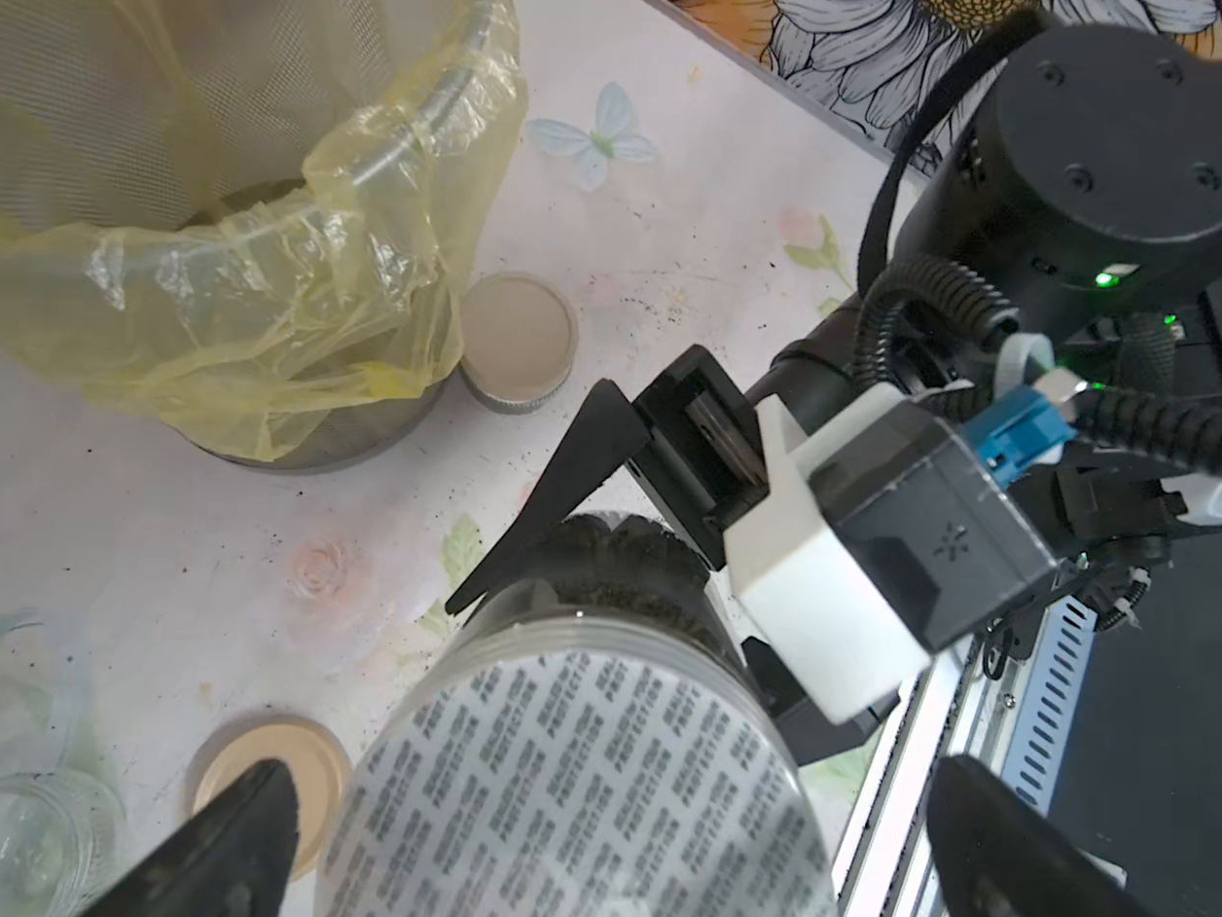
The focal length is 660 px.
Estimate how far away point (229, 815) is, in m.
0.081
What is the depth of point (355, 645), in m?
0.413
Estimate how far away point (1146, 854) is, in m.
0.463
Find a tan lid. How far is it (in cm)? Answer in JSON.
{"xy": [516, 314], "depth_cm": 42.5}
